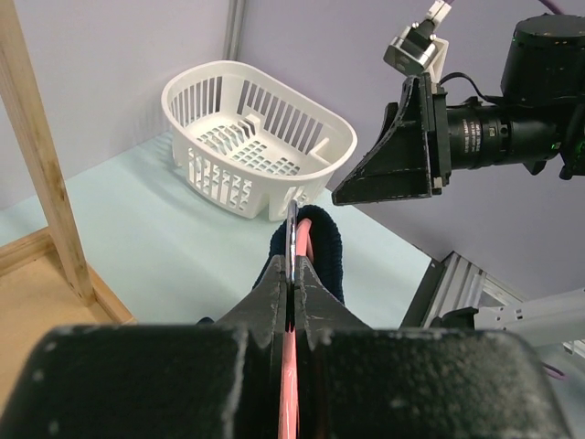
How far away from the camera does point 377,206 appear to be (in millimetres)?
921

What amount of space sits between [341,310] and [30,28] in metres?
0.643

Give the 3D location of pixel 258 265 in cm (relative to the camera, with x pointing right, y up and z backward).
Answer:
(-7.3, -8.5, -70.3)

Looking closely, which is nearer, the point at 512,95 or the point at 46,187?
the point at 512,95

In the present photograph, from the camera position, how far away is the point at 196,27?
2.512 ft

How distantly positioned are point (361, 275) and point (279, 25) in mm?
586

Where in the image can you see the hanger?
[302, 240]

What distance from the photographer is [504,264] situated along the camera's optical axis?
823mm

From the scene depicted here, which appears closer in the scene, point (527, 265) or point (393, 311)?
point (393, 311)

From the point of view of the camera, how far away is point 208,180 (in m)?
0.739

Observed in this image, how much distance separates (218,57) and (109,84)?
0.308 metres

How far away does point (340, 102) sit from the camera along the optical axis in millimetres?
825

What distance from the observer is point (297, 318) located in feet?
0.276

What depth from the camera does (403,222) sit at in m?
0.910

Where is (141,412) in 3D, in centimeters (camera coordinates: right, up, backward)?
(-1.3, -1.6, -3.0)

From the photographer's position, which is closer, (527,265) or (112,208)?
(112,208)

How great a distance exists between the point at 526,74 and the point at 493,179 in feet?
1.684

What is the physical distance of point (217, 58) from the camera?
0.883 metres

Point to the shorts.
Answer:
(327, 251)
